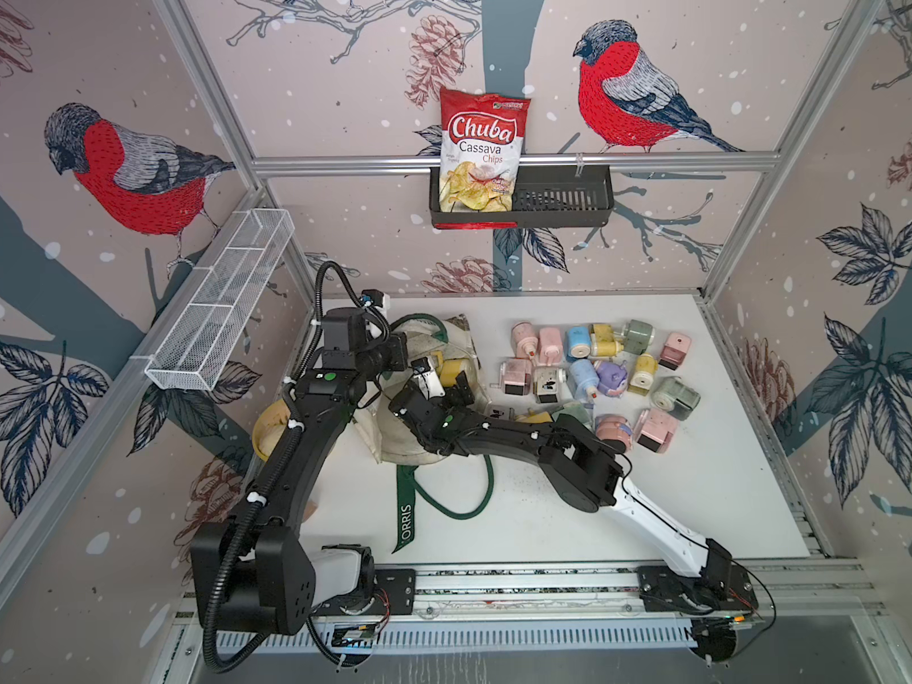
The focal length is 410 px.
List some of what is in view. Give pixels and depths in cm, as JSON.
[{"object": "pink square pencil sharpener", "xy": [674, 349], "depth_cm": 103.4}, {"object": "pink boxy pencil sharpener", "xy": [657, 430], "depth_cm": 89.8}]
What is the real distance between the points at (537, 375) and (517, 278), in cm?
36.2
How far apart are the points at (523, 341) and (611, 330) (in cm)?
24.0
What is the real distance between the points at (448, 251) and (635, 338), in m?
0.558
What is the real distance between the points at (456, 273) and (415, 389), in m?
0.436
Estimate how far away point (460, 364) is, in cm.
99.6
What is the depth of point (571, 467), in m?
0.595
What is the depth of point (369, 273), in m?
1.226
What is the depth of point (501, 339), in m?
1.139
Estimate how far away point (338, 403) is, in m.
0.549
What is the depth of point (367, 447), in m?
0.863
